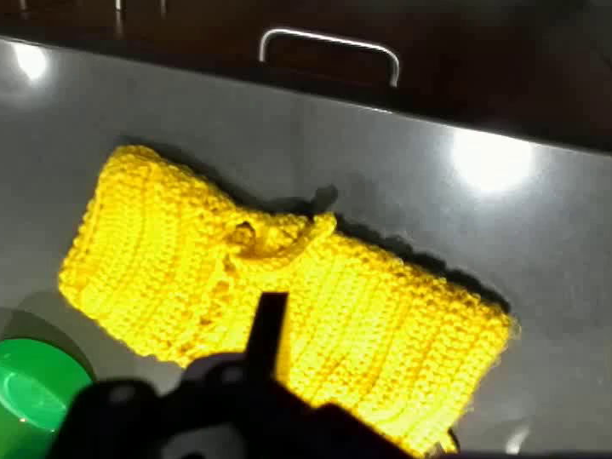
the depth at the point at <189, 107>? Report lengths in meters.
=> 0.377 meters
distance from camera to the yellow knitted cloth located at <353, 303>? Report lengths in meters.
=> 0.389 meters
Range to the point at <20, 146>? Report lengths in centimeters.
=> 41.6 centimeters
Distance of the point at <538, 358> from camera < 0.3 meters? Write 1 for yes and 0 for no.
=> 0
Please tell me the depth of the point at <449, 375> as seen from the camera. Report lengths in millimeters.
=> 387 millimeters
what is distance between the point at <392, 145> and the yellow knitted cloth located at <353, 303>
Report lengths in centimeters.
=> 10.2 centimeters
